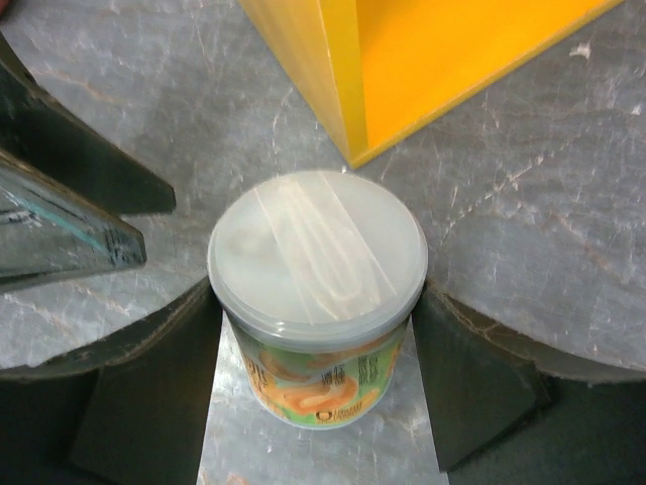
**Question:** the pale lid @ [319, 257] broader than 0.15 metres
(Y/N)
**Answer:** N

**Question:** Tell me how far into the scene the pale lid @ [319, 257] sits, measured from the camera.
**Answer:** Along the camera's viewing axis, the pale lid @ [319, 257] is 0.127 metres out.

